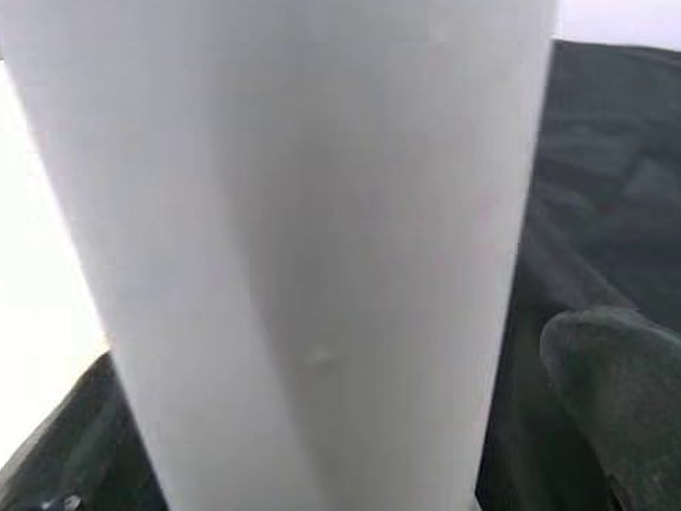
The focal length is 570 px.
sensor-to-leg seen at column 310, row 260 distance - 0.047 meters
depth of the point at column 366, row 122 - 0.044 meters
extra camera distance the point at column 670, row 2 compared to the point at column 367, row 55 - 0.371 meters
the point at column 201, row 99 depth value - 0.043 meters
the leg seen at column 310, row 260–the point at column 201, row 99 distance - 0.015 meters
